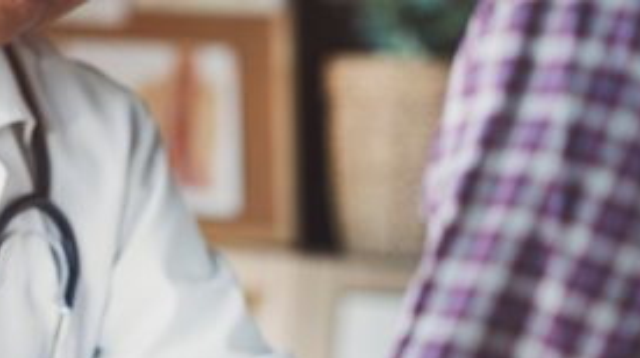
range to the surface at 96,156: 1.7 m
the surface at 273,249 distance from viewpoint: 2.8 m
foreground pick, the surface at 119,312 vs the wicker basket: the surface at 119,312
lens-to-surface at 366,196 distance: 2.7 m
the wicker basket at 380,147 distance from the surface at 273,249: 0.2 m
